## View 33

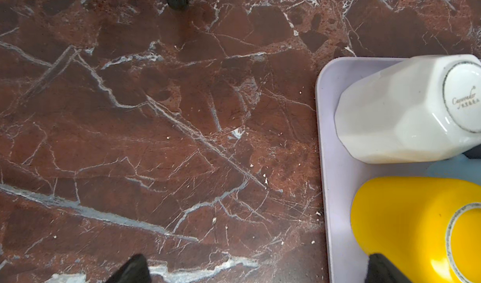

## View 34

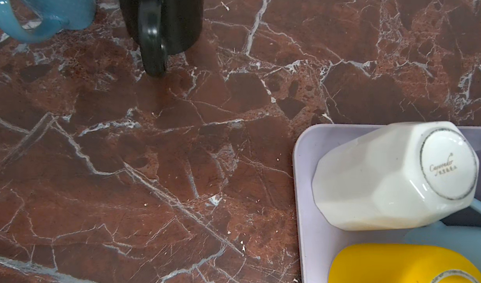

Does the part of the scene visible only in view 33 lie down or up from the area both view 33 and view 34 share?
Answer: down
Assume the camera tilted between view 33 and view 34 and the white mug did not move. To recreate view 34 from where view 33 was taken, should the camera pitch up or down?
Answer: up
